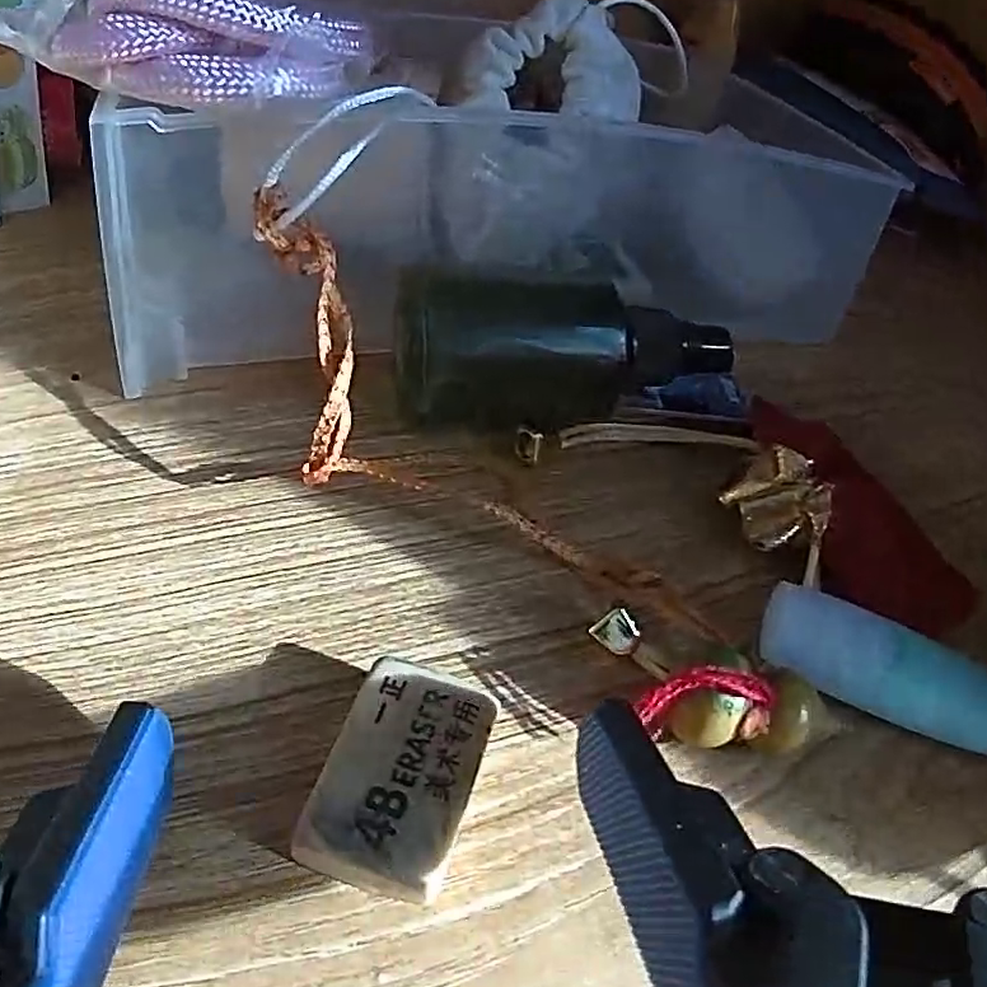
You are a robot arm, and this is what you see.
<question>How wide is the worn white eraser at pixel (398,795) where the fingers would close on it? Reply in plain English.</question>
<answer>roughly 0.024 metres</answer>
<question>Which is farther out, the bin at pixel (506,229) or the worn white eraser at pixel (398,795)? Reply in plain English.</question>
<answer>The bin, it's more distant.</answer>
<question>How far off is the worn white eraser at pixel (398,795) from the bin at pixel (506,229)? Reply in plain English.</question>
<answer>0.146 metres</answer>
